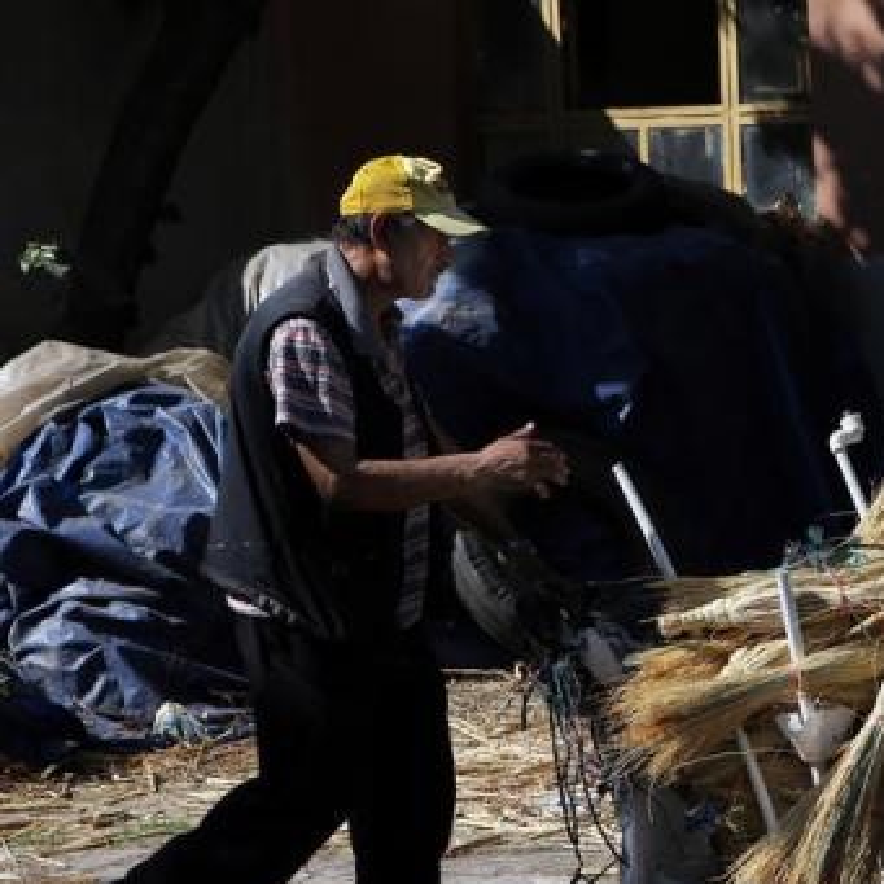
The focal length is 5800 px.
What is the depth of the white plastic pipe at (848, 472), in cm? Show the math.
Endpoints: (852, 411), (859, 519)
True span ≈ 21.5 cm
Span in the image = √((859 - 852)² + (519 - 411)²) = 108 px
Distance from the camera = focal length × true span / span in the image = 5800 × 21.5 / 108 = 1154.6 cm
